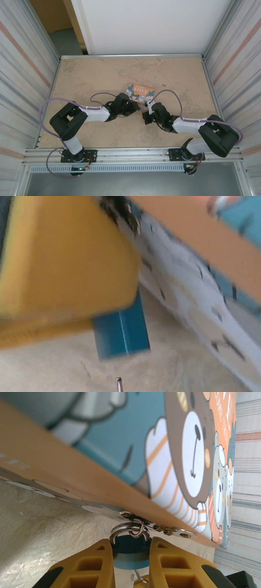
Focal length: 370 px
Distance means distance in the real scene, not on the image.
Input: What is the direct line distance between the spot at pixel (61, 385) and the spot at pixel (78, 233)?
Output: roughly 3.5 in
Input: Depth reading at the spot at pixel (173, 321)?
Output: roughly 5.7 in
Input: Need to know the nearer one: the spot at pixel (1, 291) or the spot at pixel (154, 307).
Output: the spot at pixel (1, 291)
Input: Tell which is farther away: the spot at pixel (78, 233) or the spot at pixel (61, 385).
Output: the spot at pixel (61, 385)
Input: I'd like the distance from the camera to the spot at pixel (83, 266).
Output: roughly 3.0 in
Input: I'd like the distance from the camera to the spot at pixel (14, 289).
Output: roughly 2.5 in
Input: Quick check: how far is the spot at pixel (173, 321) from the spot at pixel (1, 291)?
Output: roughly 3.7 in
Input: what is distance between the spot at pixel (83, 266) and the spot at pixel (14, 289)
Output: roughly 0.7 in
